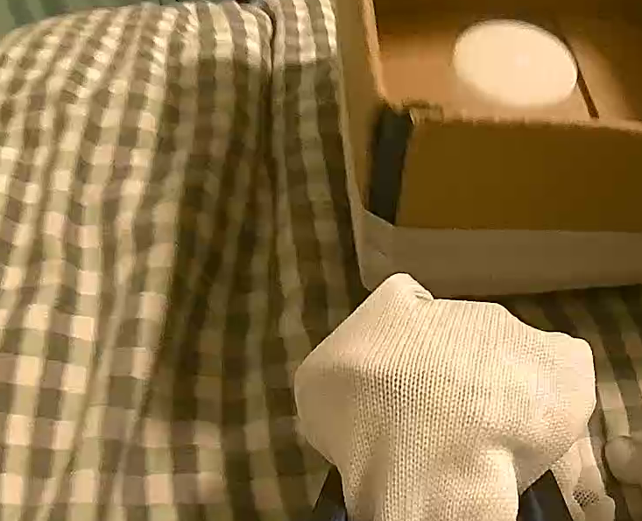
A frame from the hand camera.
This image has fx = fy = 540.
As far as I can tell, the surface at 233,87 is 26.8 cm from the camera.
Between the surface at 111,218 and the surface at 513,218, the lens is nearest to the surface at 513,218.
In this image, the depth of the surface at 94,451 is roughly 15.2 cm.
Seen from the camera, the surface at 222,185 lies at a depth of 22.9 cm.
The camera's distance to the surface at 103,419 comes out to 15.9 cm.
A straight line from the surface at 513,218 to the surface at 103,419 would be 13.9 cm long.
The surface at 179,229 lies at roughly 20.4 cm from the camera.
